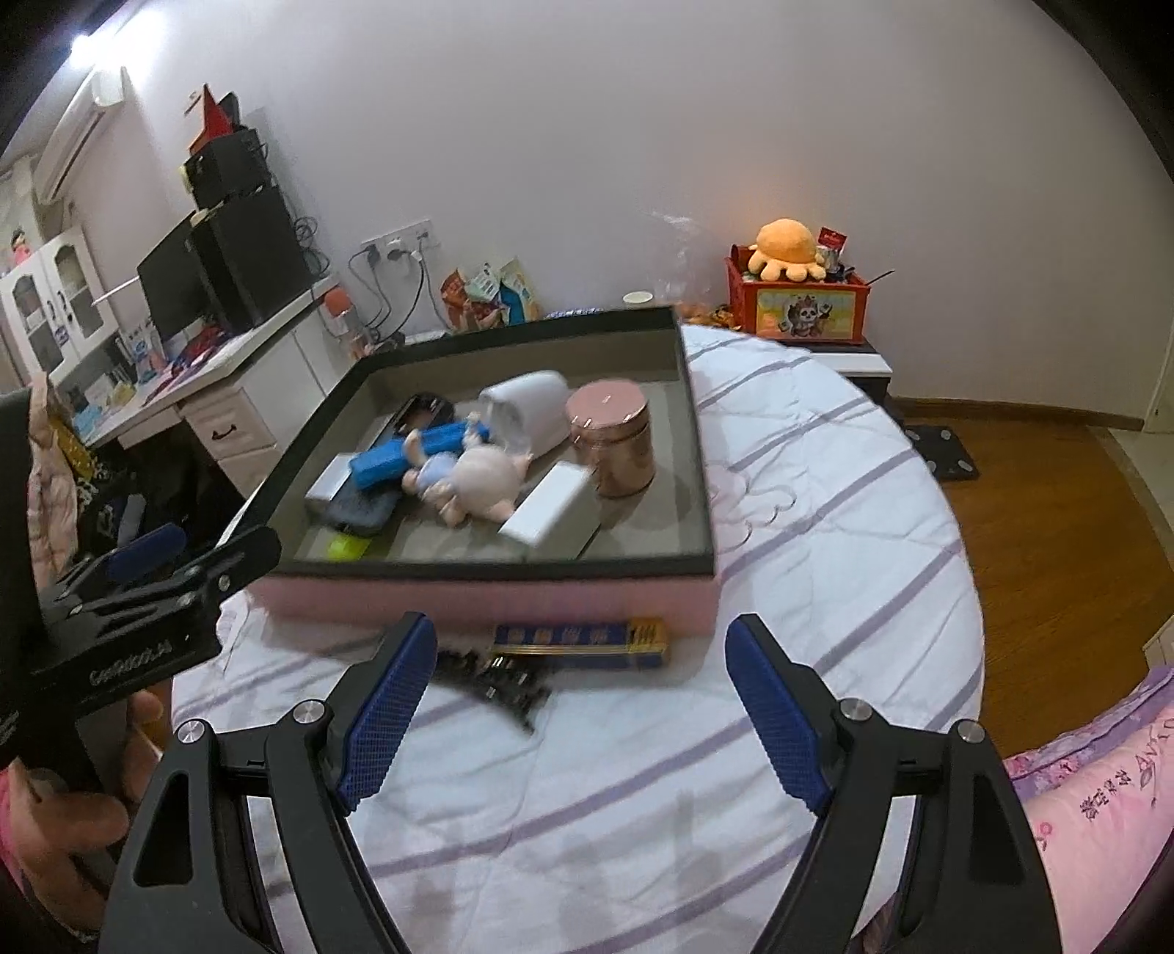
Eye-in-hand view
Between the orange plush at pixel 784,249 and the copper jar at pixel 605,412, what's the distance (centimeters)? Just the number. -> 91.8
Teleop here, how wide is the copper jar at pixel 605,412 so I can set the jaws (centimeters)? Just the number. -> 4.3
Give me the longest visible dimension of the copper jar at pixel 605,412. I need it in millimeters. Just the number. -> 68
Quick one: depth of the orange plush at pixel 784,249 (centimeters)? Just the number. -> 83.6
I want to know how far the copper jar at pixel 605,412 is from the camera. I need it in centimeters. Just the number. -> 23.6
